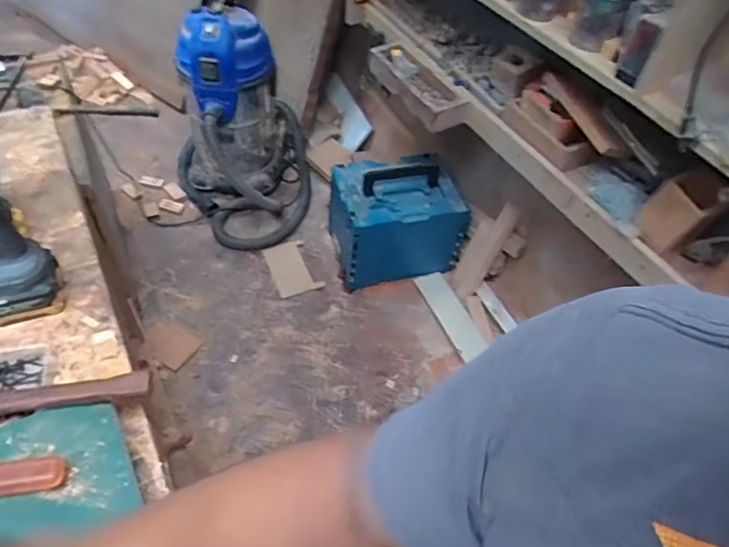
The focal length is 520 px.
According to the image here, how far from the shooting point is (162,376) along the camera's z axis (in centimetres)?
150.4

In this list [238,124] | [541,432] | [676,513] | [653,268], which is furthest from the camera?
[238,124]

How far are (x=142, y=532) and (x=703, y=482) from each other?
248mm

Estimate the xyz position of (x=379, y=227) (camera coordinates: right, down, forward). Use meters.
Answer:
(0.047, -0.143, 1.625)

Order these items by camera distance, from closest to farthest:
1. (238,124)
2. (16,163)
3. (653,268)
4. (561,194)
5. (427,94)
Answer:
(16,163) < (653,268) < (561,194) < (427,94) < (238,124)

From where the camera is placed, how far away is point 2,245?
0.591 metres

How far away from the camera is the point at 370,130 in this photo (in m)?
2.274

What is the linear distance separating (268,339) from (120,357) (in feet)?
3.296

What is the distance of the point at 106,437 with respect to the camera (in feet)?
1.753

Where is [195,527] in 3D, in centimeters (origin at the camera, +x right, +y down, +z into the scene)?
(-9.2, 13.8, 28.3)

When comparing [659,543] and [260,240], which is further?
[260,240]

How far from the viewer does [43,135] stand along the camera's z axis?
901mm

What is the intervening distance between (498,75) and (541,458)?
4.000 feet

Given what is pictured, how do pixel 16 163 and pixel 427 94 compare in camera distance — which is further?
pixel 427 94

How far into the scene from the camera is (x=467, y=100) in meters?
1.285

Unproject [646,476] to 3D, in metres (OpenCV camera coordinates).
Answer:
(0.097, 0.070, 0.180)

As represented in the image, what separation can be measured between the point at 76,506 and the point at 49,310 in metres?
0.282

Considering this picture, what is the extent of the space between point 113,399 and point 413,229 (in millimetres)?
1230

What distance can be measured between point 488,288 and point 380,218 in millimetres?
438

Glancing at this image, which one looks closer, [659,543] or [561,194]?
[659,543]

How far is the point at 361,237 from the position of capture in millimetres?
1650

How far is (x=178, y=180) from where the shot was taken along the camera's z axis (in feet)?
6.770

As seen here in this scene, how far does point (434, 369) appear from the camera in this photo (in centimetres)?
163.0
